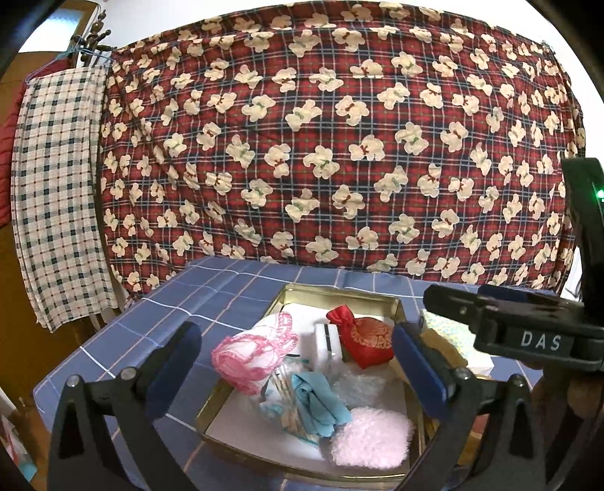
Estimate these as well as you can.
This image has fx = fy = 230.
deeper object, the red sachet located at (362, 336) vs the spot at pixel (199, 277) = the spot at pixel (199, 277)
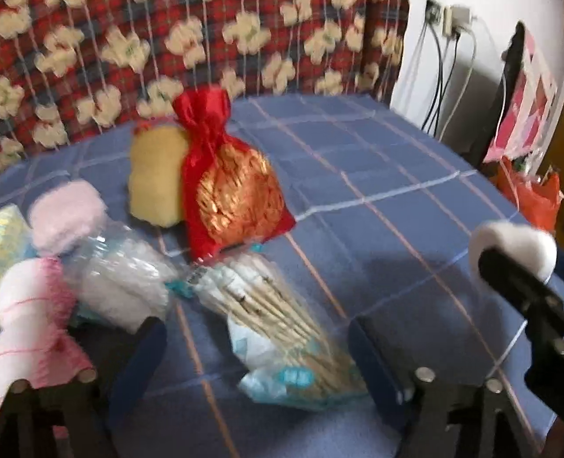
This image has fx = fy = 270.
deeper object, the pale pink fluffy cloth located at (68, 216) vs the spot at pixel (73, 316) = the pale pink fluffy cloth located at (68, 216)
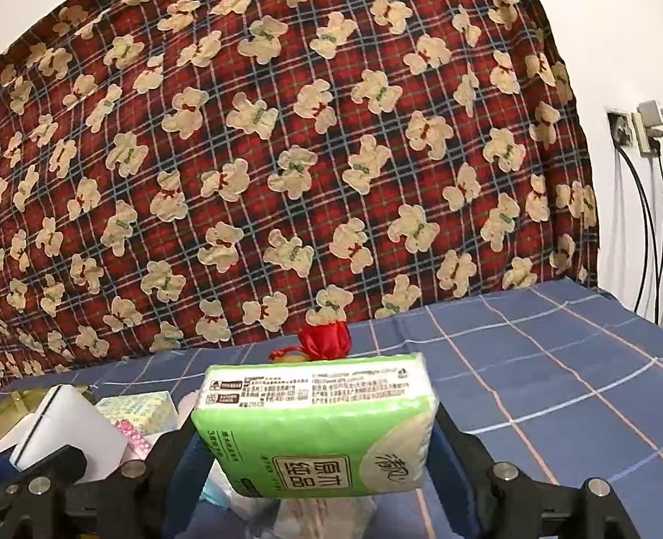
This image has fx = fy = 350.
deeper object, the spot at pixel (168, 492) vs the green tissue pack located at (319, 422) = the green tissue pack located at (319, 422)
